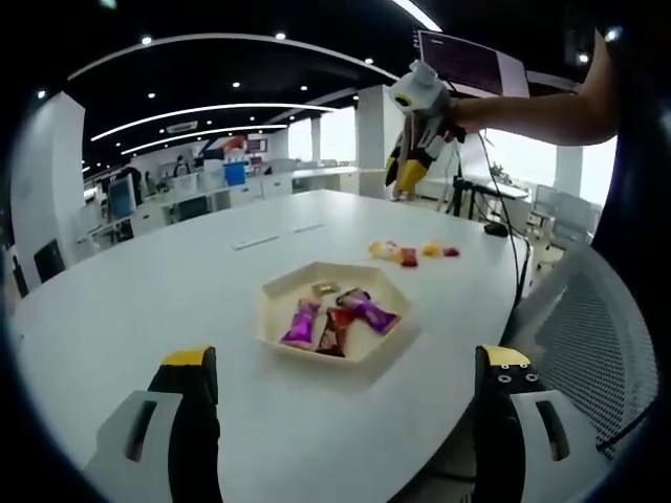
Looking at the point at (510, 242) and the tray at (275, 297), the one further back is the point at (510, 242).
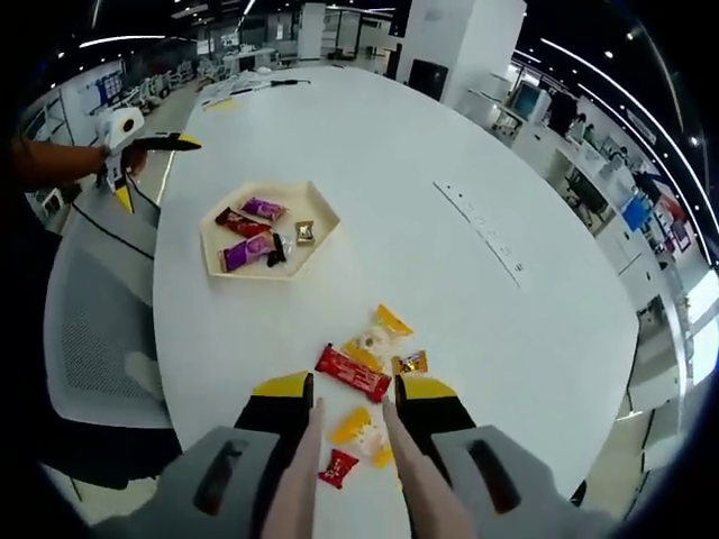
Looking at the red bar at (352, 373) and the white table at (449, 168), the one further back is the white table.
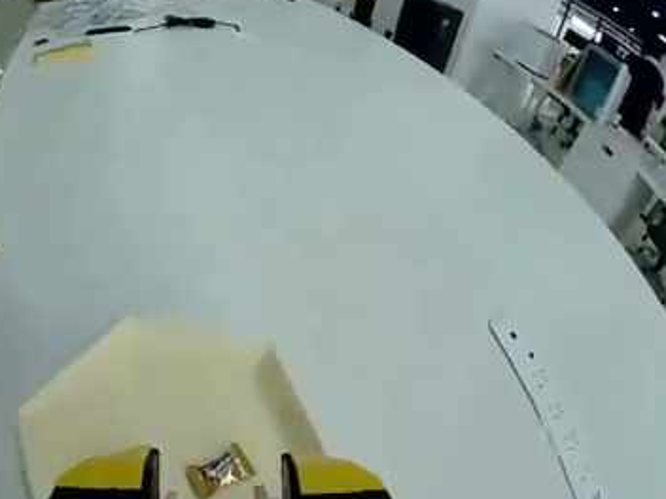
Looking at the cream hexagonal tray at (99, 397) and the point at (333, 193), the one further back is the point at (333, 193).
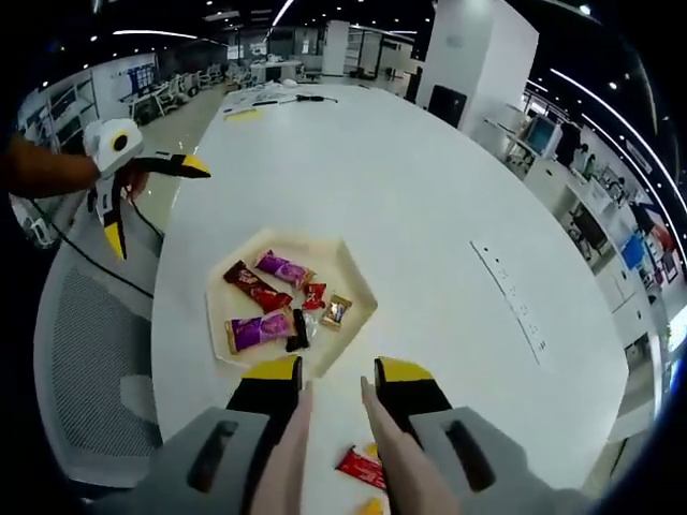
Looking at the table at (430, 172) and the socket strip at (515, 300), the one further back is the table.
